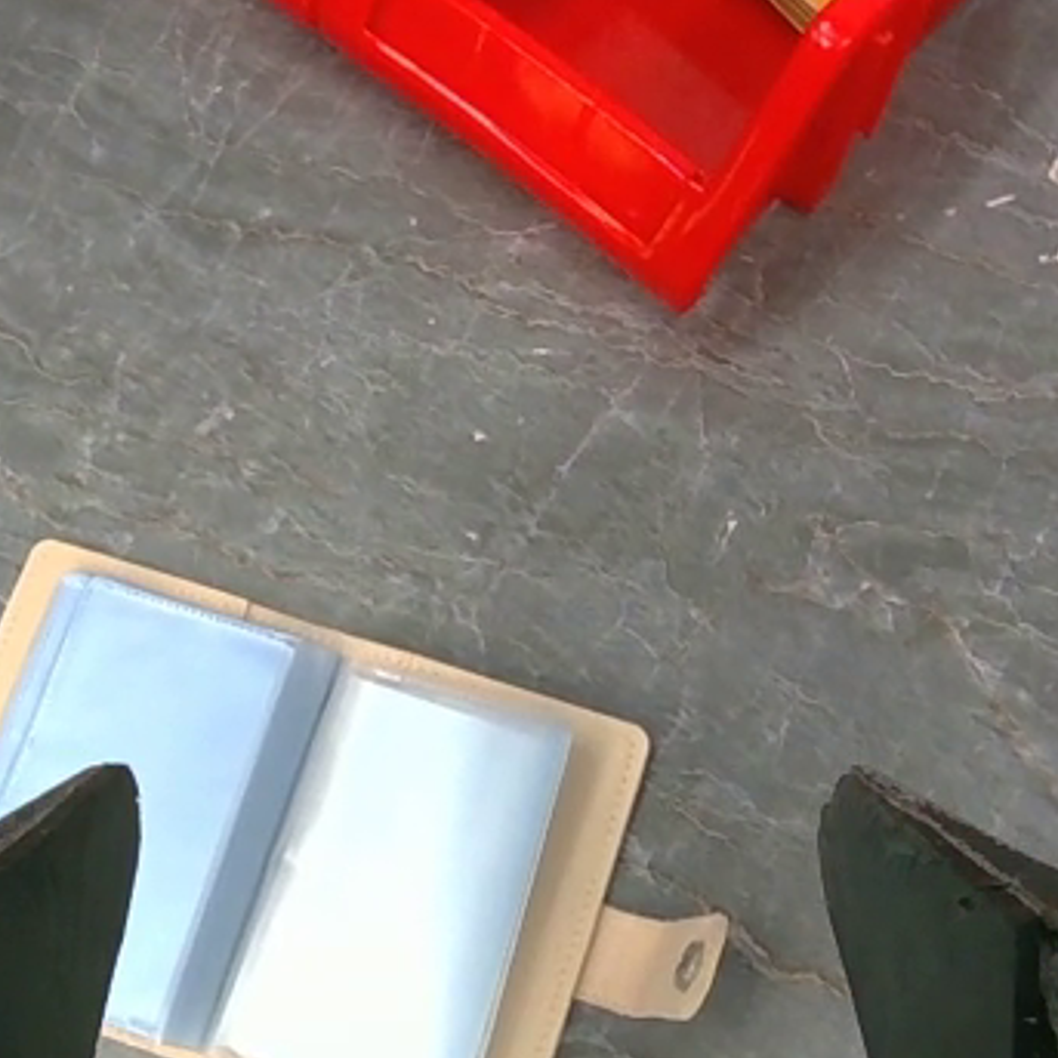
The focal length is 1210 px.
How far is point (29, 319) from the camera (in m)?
0.315
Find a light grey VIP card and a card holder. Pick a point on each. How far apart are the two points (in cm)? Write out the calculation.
Light grey VIP card: pixel (405, 865), depth ≈ 26.8 cm
Card holder: pixel (590, 951), depth ≈ 27.1 cm
Gap across the image ≈ 4.6 cm
Depth gap = 27.1 − 26.8 = 0.3 cm
Straight-line distance = √(gap across the image² + depth gap²) = √(4.6² + 0.3²) = 4.6 cm
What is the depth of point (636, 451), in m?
0.298
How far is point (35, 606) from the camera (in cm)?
29.5
